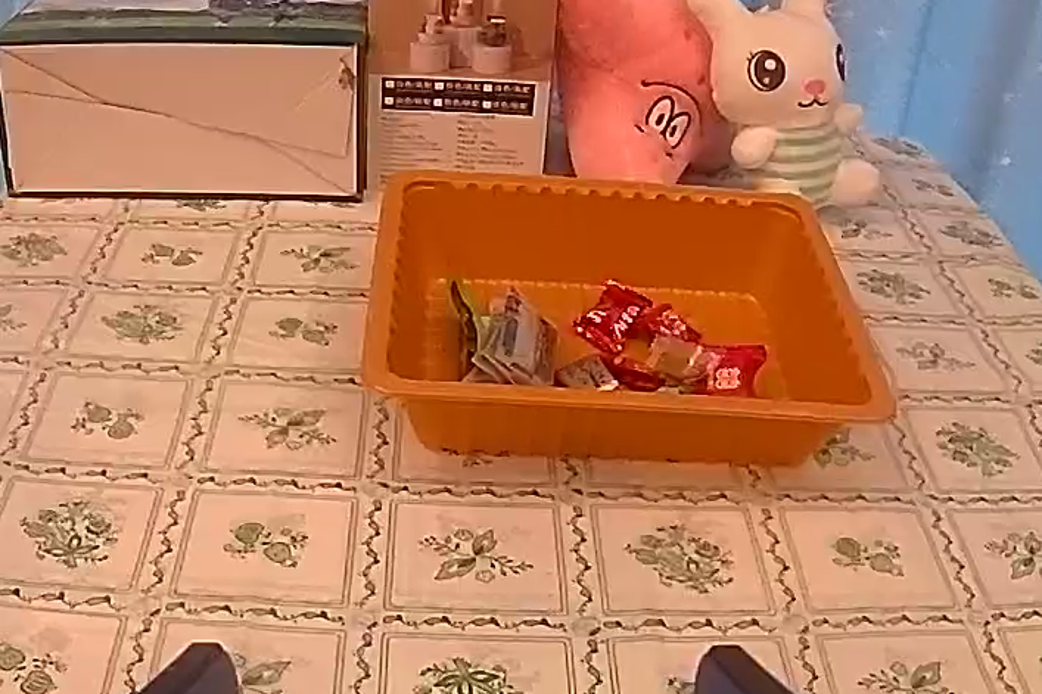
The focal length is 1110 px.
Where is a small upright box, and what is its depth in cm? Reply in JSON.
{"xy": [460, 65], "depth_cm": 76.3}
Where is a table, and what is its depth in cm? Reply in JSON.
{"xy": [497, 559], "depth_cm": 53.1}
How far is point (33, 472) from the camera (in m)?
0.554
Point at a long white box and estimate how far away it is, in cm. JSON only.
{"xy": [180, 109], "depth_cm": 75.2}
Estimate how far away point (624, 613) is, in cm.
50.6
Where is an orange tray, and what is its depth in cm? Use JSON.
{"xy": [836, 316], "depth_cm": 60.5}
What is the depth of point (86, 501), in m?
0.540
